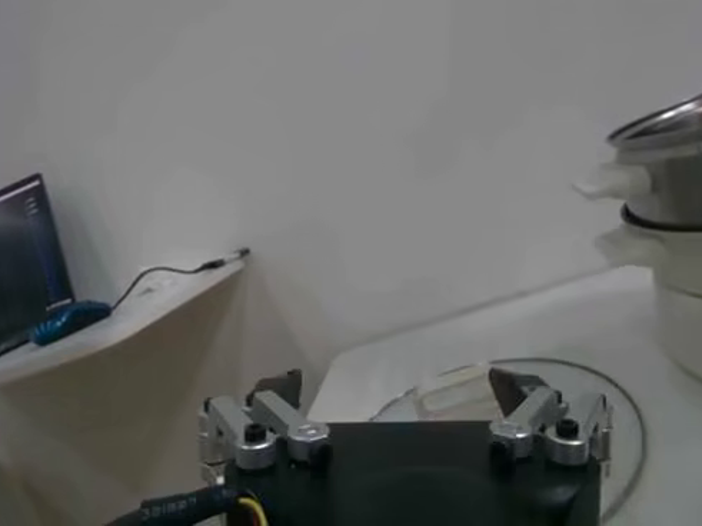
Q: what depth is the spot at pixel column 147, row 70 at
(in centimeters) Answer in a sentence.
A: The z-distance from the camera to the spot at pixel column 147, row 70 is 76.2 cm.
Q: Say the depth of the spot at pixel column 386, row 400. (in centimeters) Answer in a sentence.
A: Along the camera's viewing axis, the spot at pixel column 386, row 400 is 57.3 cm out.
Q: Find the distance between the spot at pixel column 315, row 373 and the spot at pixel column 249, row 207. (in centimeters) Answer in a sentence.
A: The segment joining the spot at pixel column 315, row 373 and the spot at pixel column 249, row 207 has a length of 31.1 cm.
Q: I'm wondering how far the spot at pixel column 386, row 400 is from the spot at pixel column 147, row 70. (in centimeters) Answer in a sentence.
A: The spot at pixel column 386, row 400 lies at a distance from the spot at pixel column 147, row 70 of about 63.0 cm.
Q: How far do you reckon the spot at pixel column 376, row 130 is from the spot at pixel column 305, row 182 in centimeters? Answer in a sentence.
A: Between the spot at pixel column 376, row 130 and the spot at pixel column 305, row 182, the distance is 14.0 cm.
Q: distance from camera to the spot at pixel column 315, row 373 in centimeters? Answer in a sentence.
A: The spot at pixel column 315, row 373 appears at a camera distance of 84.1 cm.
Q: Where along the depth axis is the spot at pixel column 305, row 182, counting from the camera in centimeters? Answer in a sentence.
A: Along the camera's viewing axis, the spot at pixel column 305, row 182 is 75.7 cm out.
